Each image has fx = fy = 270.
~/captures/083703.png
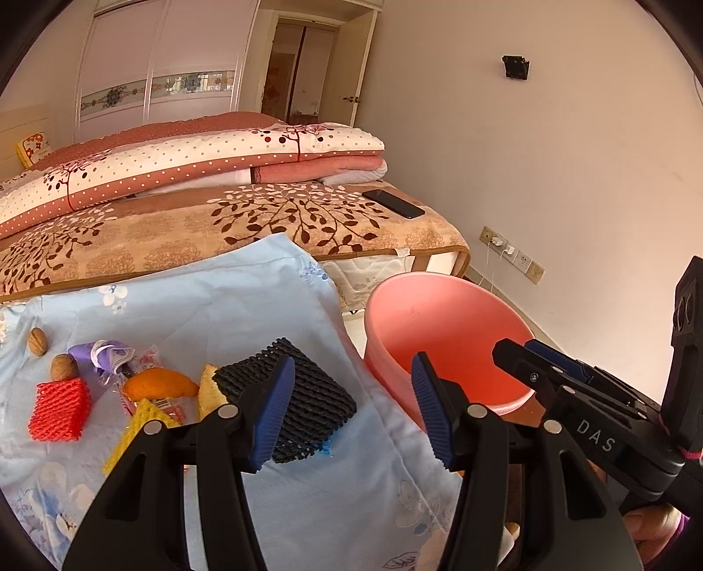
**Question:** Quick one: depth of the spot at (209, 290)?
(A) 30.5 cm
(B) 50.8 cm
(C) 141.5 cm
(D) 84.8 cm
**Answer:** A

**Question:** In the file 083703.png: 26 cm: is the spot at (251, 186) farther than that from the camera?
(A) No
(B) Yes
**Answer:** B

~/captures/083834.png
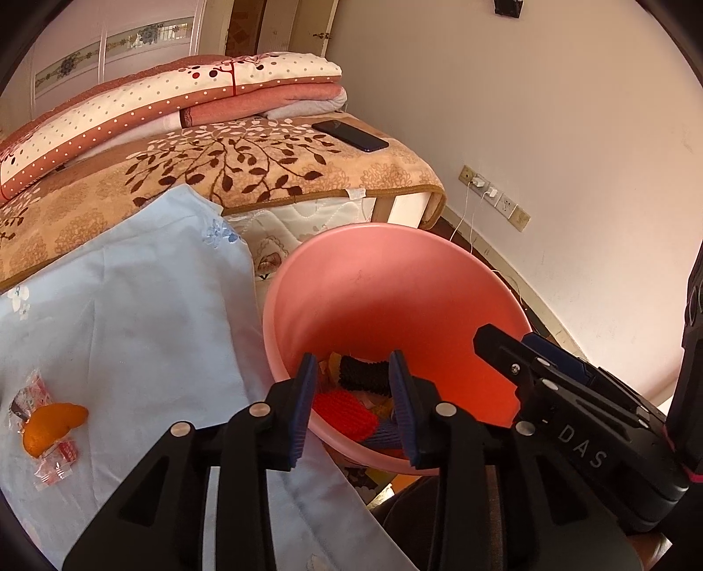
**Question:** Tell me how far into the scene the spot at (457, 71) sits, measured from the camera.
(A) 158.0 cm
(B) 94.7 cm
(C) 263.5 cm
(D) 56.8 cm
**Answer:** B

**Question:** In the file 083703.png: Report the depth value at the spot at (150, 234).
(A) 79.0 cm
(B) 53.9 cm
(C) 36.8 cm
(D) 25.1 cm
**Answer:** C

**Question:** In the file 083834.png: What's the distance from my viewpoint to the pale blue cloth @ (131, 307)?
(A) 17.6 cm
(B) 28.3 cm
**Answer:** A

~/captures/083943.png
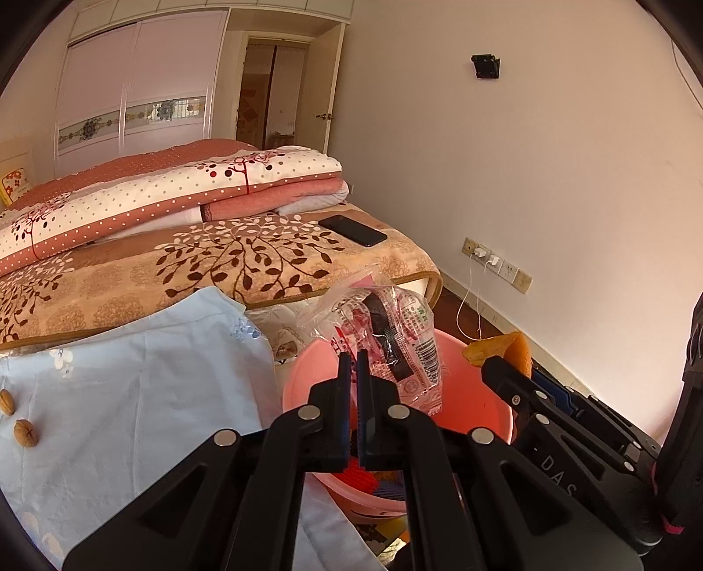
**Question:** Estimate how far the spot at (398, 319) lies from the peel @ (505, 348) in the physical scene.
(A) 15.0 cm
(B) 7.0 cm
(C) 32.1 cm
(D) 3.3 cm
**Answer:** B

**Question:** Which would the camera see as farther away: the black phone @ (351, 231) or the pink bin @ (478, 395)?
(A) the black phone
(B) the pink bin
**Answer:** A

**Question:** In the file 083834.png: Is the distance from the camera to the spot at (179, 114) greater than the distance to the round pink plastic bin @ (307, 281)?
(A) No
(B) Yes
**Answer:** B

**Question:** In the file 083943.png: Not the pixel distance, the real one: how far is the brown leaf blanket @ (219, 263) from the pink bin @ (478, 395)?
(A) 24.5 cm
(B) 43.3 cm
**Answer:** B

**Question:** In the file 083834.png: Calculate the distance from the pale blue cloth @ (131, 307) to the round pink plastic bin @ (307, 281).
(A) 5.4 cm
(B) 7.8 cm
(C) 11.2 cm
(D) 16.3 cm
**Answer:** D

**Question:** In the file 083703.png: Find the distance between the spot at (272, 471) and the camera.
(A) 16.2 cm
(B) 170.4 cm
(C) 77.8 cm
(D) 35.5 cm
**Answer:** A

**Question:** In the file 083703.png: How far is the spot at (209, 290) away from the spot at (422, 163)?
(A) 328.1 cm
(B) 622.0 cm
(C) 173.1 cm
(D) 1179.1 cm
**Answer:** C

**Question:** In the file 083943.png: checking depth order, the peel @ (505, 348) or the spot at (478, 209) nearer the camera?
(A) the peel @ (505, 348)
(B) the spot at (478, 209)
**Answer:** A

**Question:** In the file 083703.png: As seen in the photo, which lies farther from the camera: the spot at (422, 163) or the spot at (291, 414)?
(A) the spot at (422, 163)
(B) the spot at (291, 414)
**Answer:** A

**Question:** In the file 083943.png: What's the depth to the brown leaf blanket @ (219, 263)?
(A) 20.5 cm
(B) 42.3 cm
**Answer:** B

